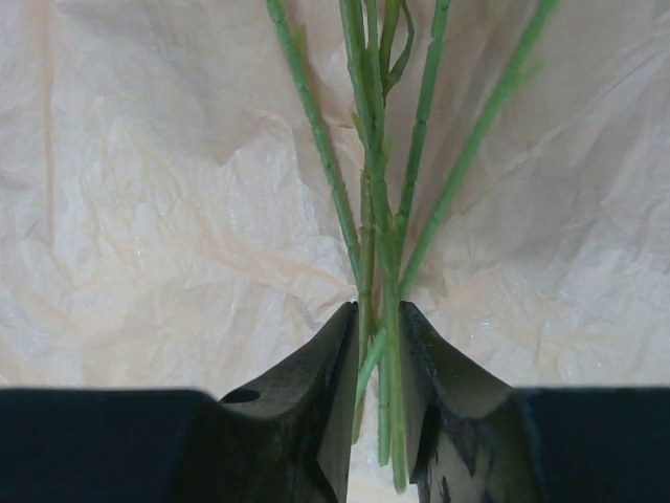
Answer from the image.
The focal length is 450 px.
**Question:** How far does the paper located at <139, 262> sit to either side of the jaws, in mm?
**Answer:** Left: 123 millimeters

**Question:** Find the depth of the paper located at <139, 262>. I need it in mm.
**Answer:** About 232 millimeters

